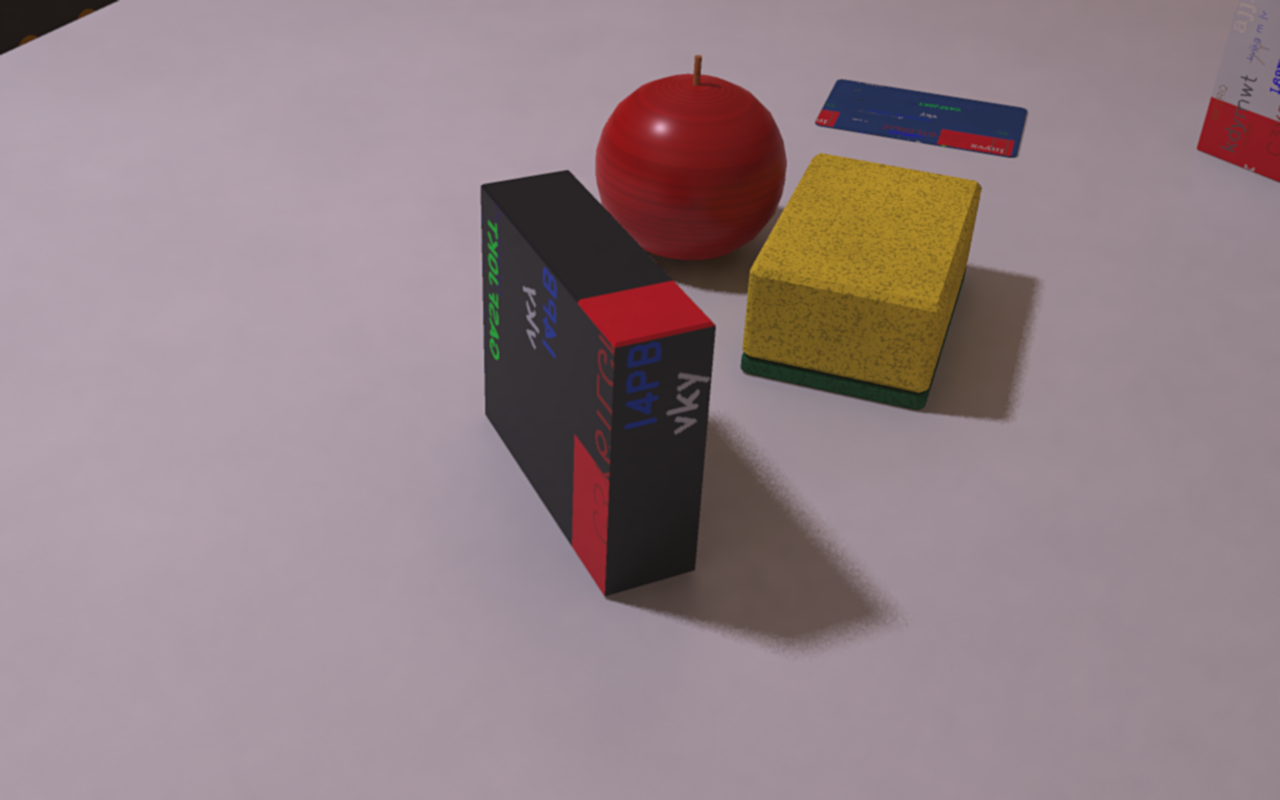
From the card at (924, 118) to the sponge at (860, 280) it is two hundred twenty millimetres.
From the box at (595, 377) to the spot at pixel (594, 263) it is thirty-two millimetres.
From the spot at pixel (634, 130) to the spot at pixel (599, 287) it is one hundred fifty-two millimetres.
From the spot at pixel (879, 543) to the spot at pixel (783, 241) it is one hundred nine millimetres.
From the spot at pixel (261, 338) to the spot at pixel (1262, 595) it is three hundred eight millimetres.
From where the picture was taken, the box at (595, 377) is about three hundred forty-nine millimetres away.
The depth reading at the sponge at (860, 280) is four hundred forty-two millimetres.
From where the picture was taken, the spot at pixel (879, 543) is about four hundred one millimetres away.
